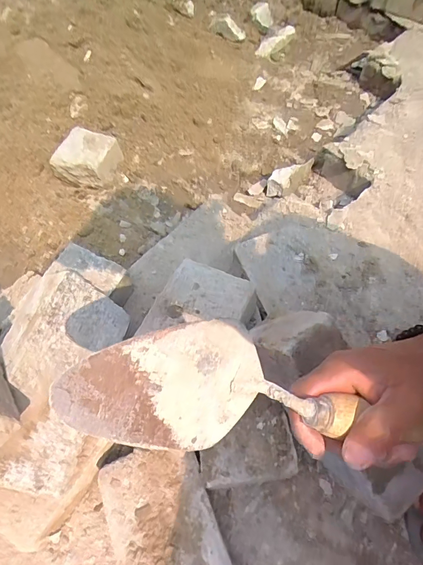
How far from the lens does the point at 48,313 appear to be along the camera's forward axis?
1.291 feet

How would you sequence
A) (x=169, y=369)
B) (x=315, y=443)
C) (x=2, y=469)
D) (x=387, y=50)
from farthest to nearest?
(x=387, y=50), (x=2, y=469), (x=315, y=443), (x=169, y=369)

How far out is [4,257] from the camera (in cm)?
69.7

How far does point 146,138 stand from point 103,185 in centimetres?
14.1

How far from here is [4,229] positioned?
720 millimetres

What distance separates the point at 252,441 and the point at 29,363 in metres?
0.25

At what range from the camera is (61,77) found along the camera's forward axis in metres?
0.89

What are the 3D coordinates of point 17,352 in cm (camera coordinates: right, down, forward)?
(-18.6, 6.8, 36.7)

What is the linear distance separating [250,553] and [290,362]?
9.76 inches

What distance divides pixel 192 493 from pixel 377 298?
366 millimetres

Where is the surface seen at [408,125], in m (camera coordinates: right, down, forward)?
(0.395, -0.313, 0.763)

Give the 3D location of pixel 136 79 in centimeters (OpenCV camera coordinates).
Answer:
(-17.2, -46.4, 87.2)

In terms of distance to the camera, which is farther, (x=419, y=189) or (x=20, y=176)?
(x=20, y=176)

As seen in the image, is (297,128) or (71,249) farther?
(297,128)

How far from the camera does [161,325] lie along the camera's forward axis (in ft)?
1.47

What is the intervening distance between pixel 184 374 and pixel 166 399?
0.02 metres

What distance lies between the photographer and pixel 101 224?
715 mm

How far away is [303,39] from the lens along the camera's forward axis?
1033mm

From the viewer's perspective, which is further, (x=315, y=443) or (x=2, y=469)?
(x=2, y=469)

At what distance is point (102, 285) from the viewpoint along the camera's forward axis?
54.0 cm

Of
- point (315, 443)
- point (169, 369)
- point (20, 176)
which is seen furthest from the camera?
point (20, 176)

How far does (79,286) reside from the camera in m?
0.43

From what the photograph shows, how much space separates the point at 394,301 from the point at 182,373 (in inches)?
17.17
